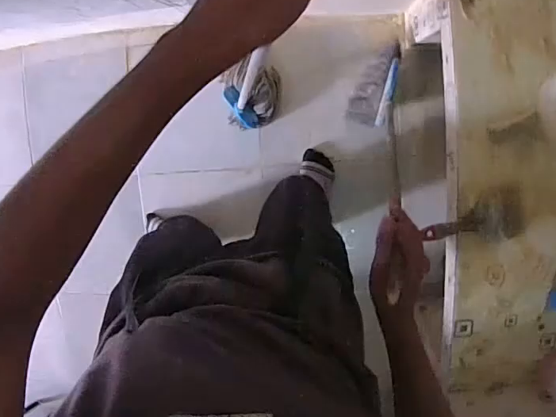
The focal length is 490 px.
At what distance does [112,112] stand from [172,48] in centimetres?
5.5

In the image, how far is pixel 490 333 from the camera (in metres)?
0.921

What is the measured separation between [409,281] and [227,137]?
3.244 ft

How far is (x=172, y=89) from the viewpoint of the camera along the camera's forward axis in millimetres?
294

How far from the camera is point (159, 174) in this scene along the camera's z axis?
1501 mm

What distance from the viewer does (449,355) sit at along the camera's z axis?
958mm

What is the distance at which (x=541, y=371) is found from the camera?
0.902m

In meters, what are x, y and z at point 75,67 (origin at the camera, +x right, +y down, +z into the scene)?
(-0.708, -0.484, 1.537)

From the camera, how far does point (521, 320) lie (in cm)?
90.4

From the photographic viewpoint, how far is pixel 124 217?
1.552 metres

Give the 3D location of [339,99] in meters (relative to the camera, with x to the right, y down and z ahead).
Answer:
(0.184, -0.326, 1.428)

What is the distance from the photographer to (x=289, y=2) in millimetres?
267

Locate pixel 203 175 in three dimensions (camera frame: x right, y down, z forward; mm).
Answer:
(-234, -105, 1523)

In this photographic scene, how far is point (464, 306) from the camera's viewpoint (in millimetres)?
916

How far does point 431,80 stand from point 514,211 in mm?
592
